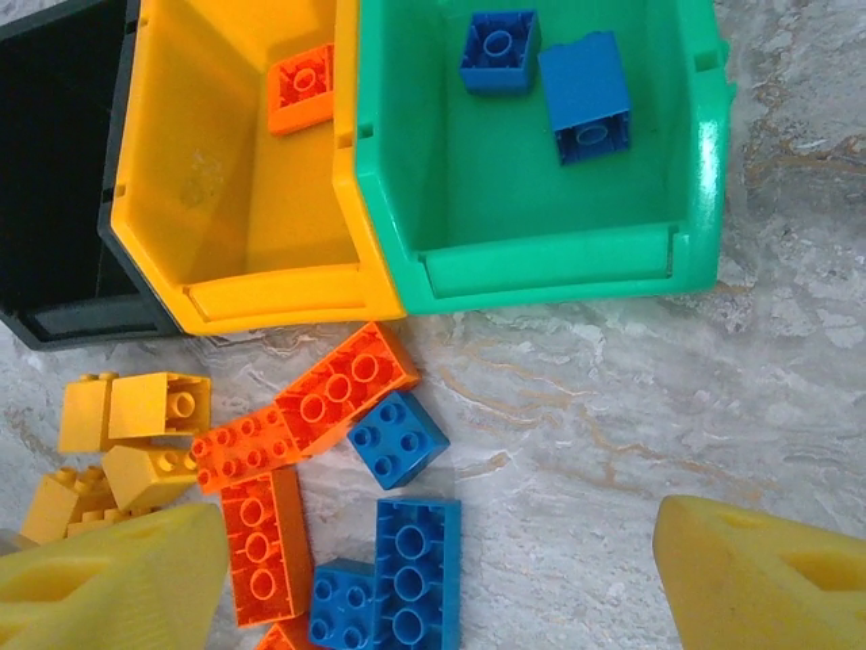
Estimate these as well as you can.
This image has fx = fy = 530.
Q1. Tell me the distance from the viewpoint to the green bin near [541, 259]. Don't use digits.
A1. One hundred ninety-nine millimetres.

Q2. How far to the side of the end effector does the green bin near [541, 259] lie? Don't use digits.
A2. Forty millimetres to the right.

